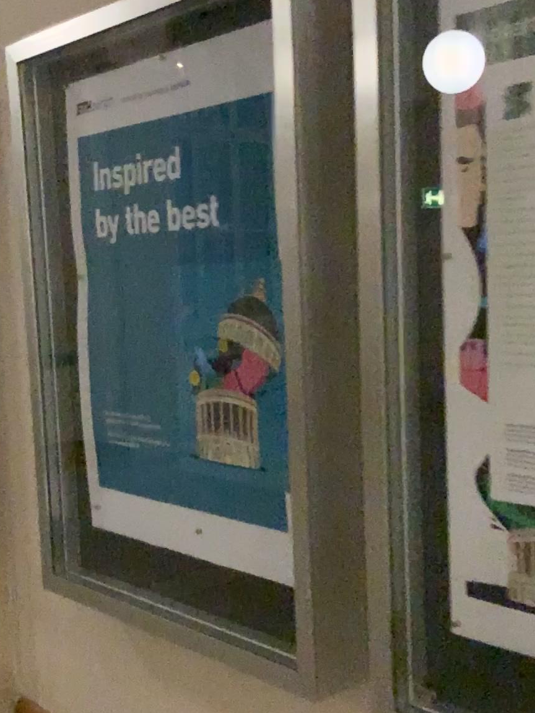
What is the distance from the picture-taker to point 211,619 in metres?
2.28

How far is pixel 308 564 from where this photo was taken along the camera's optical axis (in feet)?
6.61

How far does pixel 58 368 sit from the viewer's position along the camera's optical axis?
2.69m

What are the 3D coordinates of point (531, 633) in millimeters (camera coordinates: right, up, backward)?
(448, -470, -1684)

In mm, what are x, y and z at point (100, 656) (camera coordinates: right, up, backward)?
(-495, -888, -2897)

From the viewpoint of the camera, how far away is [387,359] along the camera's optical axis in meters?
1.83

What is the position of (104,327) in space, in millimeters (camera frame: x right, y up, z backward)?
(-423, 76, -2565)

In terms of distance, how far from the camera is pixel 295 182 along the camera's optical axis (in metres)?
2.01

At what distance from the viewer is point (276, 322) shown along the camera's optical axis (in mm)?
2090

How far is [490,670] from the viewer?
176 centimetres

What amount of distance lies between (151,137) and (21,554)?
4.84 ft

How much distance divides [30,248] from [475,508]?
154cm

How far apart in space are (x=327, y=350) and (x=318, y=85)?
52 cm

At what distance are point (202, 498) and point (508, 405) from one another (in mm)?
901

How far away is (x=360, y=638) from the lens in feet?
6.34

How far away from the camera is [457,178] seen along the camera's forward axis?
1720 mm
